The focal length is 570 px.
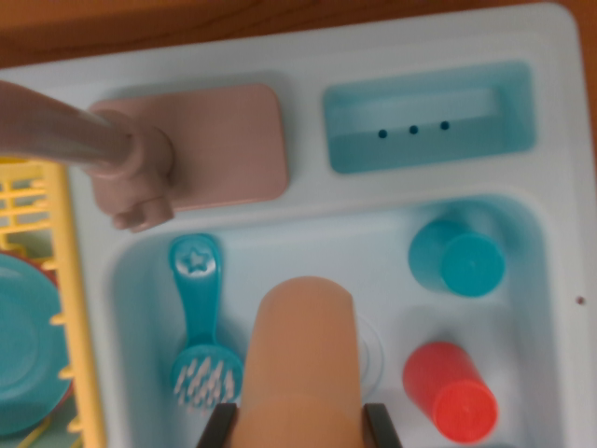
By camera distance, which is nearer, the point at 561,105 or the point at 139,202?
the point at 139,202

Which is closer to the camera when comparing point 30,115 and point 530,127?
point 30,115

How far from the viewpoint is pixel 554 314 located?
263 millimetres

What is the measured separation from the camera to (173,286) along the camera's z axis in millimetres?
317

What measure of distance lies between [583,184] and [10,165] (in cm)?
26.3

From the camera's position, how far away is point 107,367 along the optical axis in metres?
0.263

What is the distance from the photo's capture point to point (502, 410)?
0.321 m

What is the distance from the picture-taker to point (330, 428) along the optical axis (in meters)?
0.120

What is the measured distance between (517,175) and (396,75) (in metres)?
0.070

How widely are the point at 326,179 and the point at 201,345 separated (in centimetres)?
11.6

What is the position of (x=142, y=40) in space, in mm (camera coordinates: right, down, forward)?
(-99, -117, 353)

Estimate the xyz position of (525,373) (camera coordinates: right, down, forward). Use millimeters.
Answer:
(118, 76, 305)

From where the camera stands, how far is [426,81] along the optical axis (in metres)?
0.271

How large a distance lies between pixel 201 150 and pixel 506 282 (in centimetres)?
18.0

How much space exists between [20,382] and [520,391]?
0.271 m

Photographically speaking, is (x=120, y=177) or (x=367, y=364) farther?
(x=367, y=364)

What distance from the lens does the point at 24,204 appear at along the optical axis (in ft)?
0.983

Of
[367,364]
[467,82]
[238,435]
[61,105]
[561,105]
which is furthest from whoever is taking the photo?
[367,364]

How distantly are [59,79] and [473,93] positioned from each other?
0.199 metres

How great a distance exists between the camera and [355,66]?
0.833 feet

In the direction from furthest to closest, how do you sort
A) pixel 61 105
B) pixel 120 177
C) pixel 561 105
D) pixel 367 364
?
pixel 367 364 → pixel 561 105 → pixel 120 177 → pixel 61 105

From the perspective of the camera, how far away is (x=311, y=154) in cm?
25.5

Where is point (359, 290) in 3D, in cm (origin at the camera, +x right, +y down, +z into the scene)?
(3.2, 3.4, 32.0)
